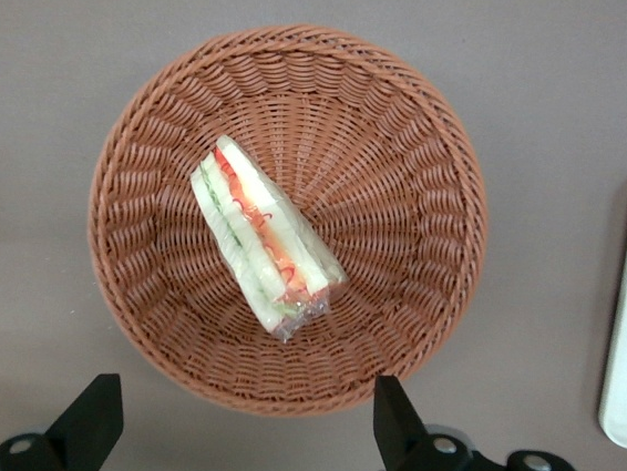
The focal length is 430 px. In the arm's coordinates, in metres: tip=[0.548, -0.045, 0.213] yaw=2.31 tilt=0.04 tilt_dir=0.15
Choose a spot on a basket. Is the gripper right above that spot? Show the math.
Basket: at (147, 305)
Going straight down, the gripper lands at: (264, 303)
Offset right in the picture ≈ -0.101 m
Offset up in the picture ≈ -0.032 m
Picture right, in the arm's axes = (cos(yaw), sin(yaw)) = (cos(2.31), sin(2.31)) = (-0.674, 0.739)
Picture up, in the arm's axes = (-sin(yaw), cos(yaw)) = (-0.739, -0.674)
Move = offset right × picture right + offset up × picture up = -0.101 × (-0.674, 0.739) + (-0.032) × (-0.739, -0.674) = (0.092, -0.053) m
New position = tip + move = (0.548, -0.045) + (0.092, -0.053) = (0.640, -0.098) m
Distance to move = √(0.092² + (-0.053)²) = 0.106 m
Lined up (within 0.02 m)? 0.106 ≥ 0.02, so no
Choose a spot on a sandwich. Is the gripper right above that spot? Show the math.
Sandwich: at (264, 238)
Going straight down, the gripper lands at: (264, 303)
Offset right in the picture ≈ -0.002 m
Offset up in the picture ≈ 0.034 m
Picture right, in the arm's axes = (cos(yaw), sin(yaw)) = (cos(2.31), sin(2.31)) = (-0.674, 0.739)
Picture up, in the arm's axes = (-sin(yaw), cos(yaw)) = (-0.739, -0.674)
Move = offset right × picture right + offset up × picture up = -0.002 × (-0.674, 0.739) + 0.034 × (-0.739, -0.674) = (-0.024, -0.024) m
New position = tip + move = (0.548, -0.045) + (-0.024, -0.024) = (0.524, -0.069) m
Distance to move = √((-0.024)² + (-0.024)²) = 0.034 m
Lined up (within 0.02 m)? 0.034 ≥ 0.02, so no
